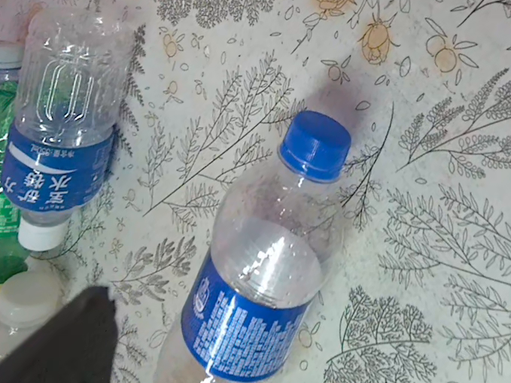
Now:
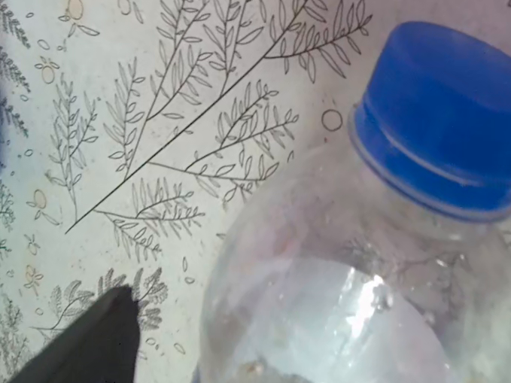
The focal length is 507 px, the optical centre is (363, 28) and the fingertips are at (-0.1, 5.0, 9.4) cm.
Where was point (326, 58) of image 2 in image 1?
[286, 125]
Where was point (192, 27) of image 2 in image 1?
[229, 104]
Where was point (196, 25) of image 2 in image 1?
[232, 103]
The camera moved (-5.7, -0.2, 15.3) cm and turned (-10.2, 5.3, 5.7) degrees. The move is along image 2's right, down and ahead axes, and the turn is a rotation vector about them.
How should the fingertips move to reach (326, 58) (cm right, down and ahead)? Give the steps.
Match in image 1: (286, 125)
Lens distortion: small
Corrected for the turn = (286, 125) rotated by (10.2, -5.3, -5.7) degrees = (245, 44)
Disparity in x = 245 - 326 = -81 px
Pixels from centre = 245 - 363 = -118 px
Depth = (focal length * move right - pixels from centre * move ahead) / disparity = (507 * (-5.7) - (-118) * 15.3) / (-81) = (-2889.9 - (-1805.4)) / (-81) = -1084.5 / (-81) = 13.4 cm
Right of the camera = (x - centre x) * depth / focal length = (326 - 363) * 13.4 / 507 = -1.0 cm
Down from the camera = (y - centre y) * depth / focal length = (58 - 28) * 13.4 / 507 = 0.8 cm
From the fingertips = (right, down, depth) - fingertips = (-1.0, 0.8, 13.4) - (-0.1, 5.0, 9.4) = (-0.9, -4.2, 4.0) cm
Between the fingers? no
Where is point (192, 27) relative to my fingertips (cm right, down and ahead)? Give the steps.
Match in image 1: (229, 104)
Lens distortion: small
Corrected for the turn = (229, 104) rotated by (10.2, -5.3, -5.7) degrees = (183, 30)
Disparity in x = 183 - 192 = -9 px, too small to triangulate
Depth by eye ~ 15.3 cm
Right of the camera = (x - centre x) * depth / focal length = (192 - 363) * 15.3 / 507 = -5.2 cm
Down from the camera = (y - centre y) * depth / focal length = (27 - 28) * 15.3 / 507 = 0.0 cm
From the fingertips = (right, down, depth) - fingertips = (-5.2, 0.0, 15.3) - (-0.1, 5.0, 9.4) = (-5.1, -5.0, 5.9) cm
Between the fingers? no
